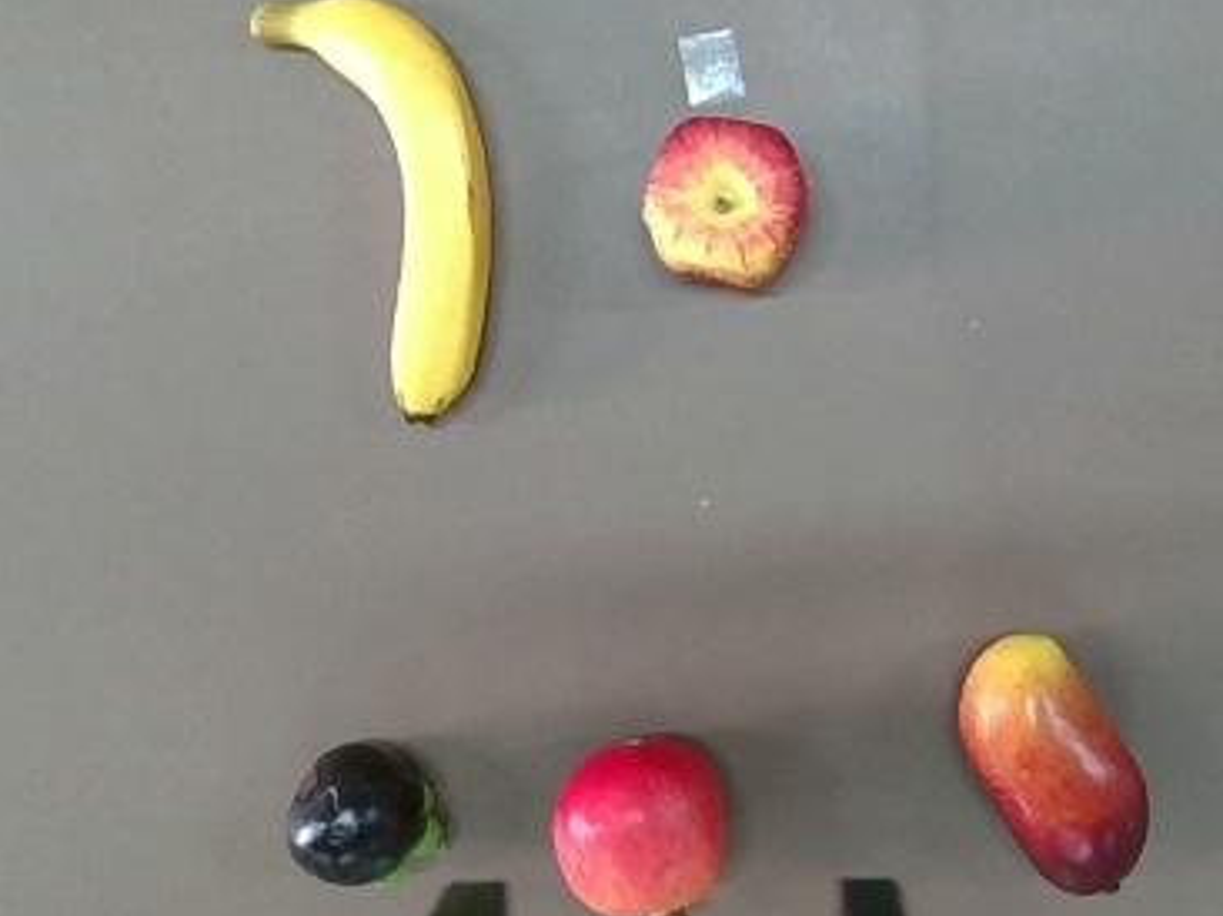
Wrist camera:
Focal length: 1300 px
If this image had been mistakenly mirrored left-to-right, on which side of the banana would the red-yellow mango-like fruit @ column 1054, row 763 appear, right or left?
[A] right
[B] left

[B]

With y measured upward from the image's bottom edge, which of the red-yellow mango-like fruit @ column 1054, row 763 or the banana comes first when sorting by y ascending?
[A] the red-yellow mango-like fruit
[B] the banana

[A]

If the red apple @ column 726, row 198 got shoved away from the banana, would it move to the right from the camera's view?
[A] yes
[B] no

[A]

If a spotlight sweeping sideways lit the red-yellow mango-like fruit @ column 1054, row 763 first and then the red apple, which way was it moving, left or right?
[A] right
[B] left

[B]

